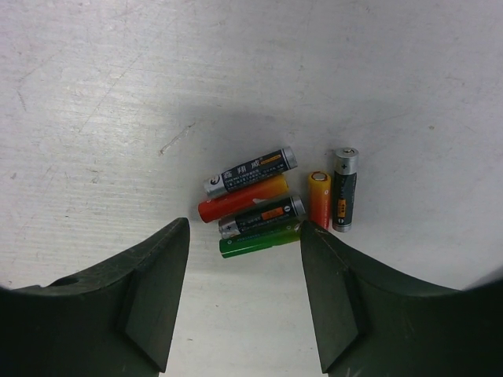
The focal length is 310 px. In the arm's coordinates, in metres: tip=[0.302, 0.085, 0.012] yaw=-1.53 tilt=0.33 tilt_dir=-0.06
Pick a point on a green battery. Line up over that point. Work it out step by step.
Green battery: pixel (281, 233)
Going straight down, the gripper lands at: (243, 226)
Error right in the image ≈ 0.018 m
Error up in the image ≈ -0.004 m
Image right, in the arm's axes = (cos(yaw), sin(yaw)) = (cos(-1.53), sin(-1.53)) = (0.041, -0.999)
Image up, in the arm's axes = (-sin(yaw), cos(yaw)) = (0.999, 0.041)
Move = error right * image right + error up * image up = 0.018 * (0.041, -0.999) + (-0.004) * (0.999, 0.041) = (-0.003, -0.018) m
Target = tip + move = (0.302, 0.085) + (-0.003, -0.018) = (0.299, 0.067) m
Length of the move = sqrt((-0.003)^2 + (-0.018)^2) = 0.018 m
Lined up before the move (within 0.02 m)? 0.018 < 0.02, so yes
